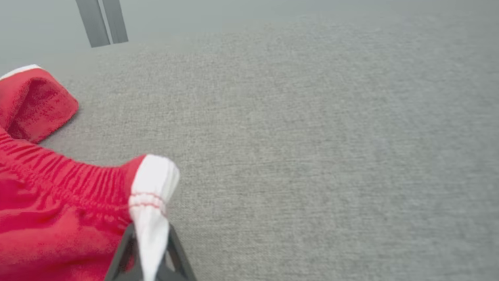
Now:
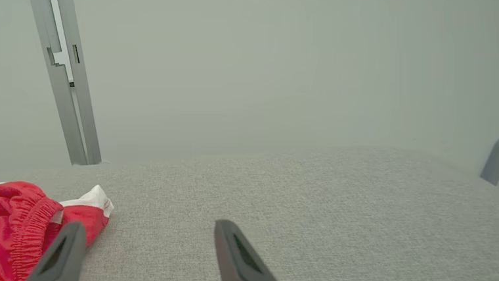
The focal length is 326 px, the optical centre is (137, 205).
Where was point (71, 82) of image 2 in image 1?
out of view
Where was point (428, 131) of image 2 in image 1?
out of view
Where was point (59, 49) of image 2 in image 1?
out of view
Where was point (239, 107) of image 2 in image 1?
out of view
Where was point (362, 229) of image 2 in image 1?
out of view
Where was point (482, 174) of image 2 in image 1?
out of view
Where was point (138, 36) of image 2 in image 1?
out of view
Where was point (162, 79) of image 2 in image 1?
out of view
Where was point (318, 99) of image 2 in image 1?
out of view
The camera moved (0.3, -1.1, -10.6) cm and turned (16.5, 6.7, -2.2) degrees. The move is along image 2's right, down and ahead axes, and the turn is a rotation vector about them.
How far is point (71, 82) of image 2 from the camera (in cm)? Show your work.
In image 1: out of view, so can't triangulate
Depth ≈ 70.5 cm
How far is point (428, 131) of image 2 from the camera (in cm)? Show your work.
In image 1: out of view, so can't triangulate
Depth ≈ 69.6 cm
